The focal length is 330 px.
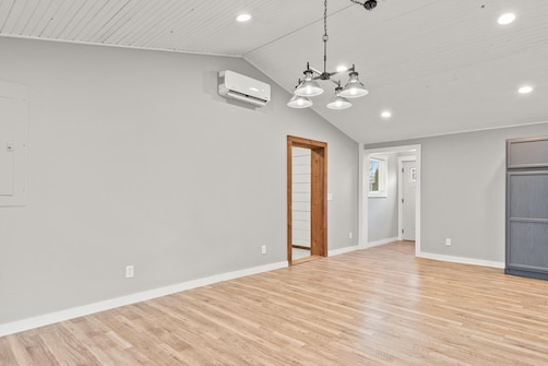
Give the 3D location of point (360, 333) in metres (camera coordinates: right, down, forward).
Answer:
(0.76, 1.31, 2.82)

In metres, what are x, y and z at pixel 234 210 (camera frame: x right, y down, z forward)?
(-0.57, 0.40, 4.80)

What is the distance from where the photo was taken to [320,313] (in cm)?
335

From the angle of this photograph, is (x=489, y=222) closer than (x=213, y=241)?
No

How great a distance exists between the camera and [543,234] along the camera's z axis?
15.0ft

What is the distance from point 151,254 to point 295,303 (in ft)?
5.77

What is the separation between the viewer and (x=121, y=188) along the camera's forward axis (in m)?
3.68

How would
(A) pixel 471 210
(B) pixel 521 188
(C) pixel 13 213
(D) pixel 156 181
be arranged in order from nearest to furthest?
(C) pixel 13 213, (D) pixel 156 181, (B) pixel 521 188, (A) pixel 471 210

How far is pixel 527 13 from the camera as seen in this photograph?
3120 millimetres

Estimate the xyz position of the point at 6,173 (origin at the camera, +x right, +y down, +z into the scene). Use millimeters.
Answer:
(-2317, -78, 2978)

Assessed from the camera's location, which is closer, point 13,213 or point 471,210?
point 13,213

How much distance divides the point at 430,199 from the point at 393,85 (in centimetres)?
253

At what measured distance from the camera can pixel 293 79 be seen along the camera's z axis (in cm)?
522

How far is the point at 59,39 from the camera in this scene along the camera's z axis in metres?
3.26

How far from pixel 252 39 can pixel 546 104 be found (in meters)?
4.13

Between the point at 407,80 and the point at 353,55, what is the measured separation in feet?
3.20

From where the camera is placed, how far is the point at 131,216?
3753 millimetres

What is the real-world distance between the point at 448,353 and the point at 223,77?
13.1 feet

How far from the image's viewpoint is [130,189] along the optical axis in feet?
12.3

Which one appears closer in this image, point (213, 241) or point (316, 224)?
point (213, 241)

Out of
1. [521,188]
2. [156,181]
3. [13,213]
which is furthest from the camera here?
[521,188]

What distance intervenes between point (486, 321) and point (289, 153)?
3.63 meters

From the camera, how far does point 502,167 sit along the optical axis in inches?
211
